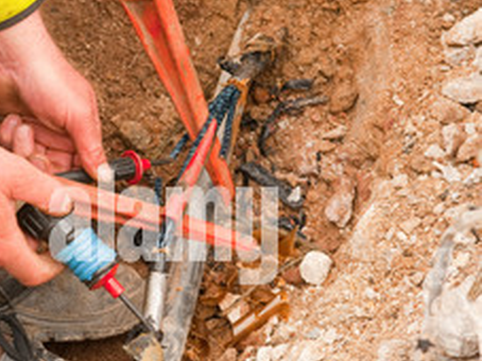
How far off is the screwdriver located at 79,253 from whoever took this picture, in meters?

1.389 m.

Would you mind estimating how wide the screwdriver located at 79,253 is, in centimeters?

4.1 cm.

